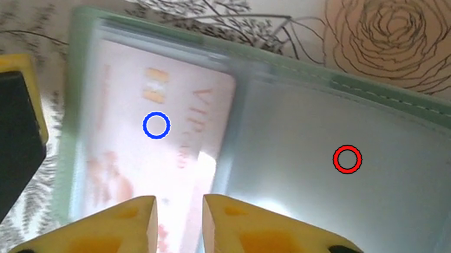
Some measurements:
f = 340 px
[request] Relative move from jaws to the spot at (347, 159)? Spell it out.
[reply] Right: five centimetres, up: one centimetre, forward: one centimetre.
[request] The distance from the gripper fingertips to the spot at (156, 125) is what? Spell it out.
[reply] Five centimetres.
